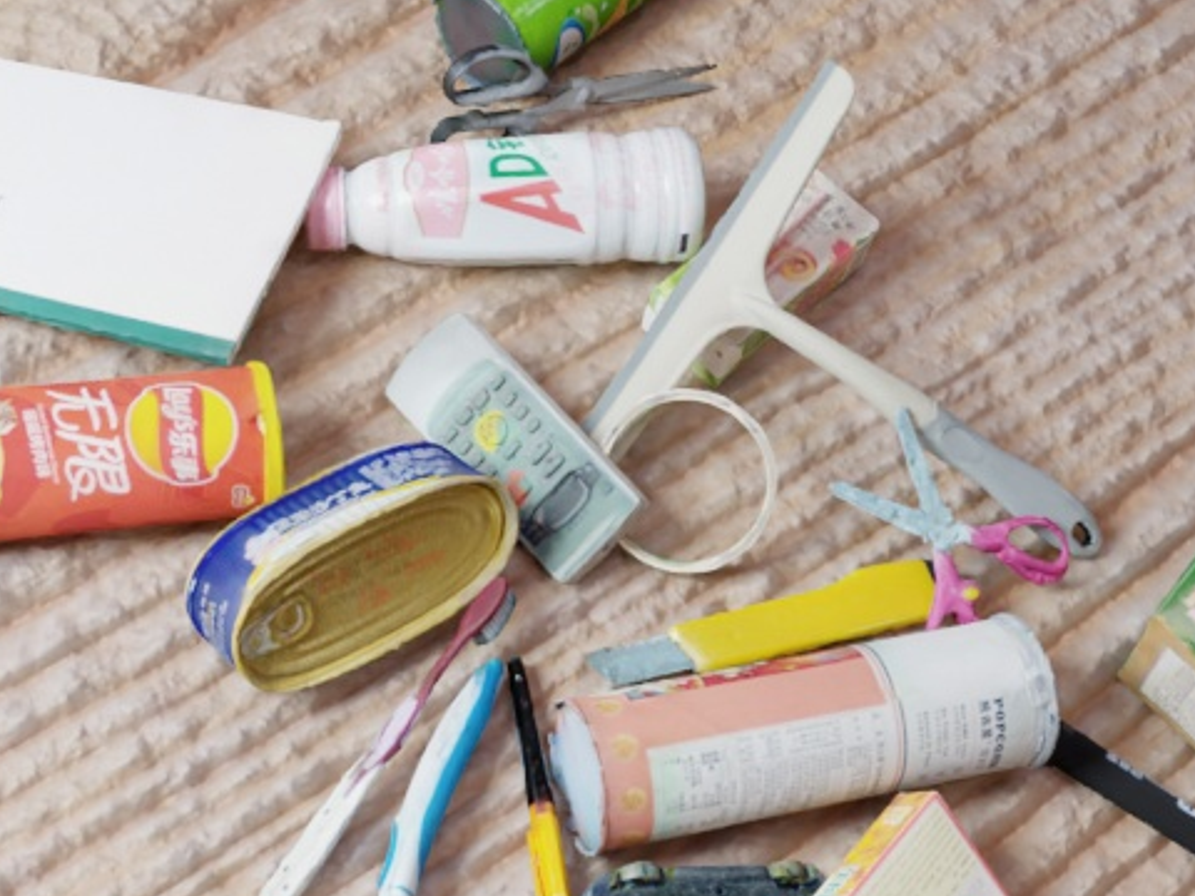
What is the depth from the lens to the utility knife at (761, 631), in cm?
105.9
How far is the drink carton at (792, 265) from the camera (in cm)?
115.2
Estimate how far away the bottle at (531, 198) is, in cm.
113.6
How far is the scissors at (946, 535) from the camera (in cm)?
107.3
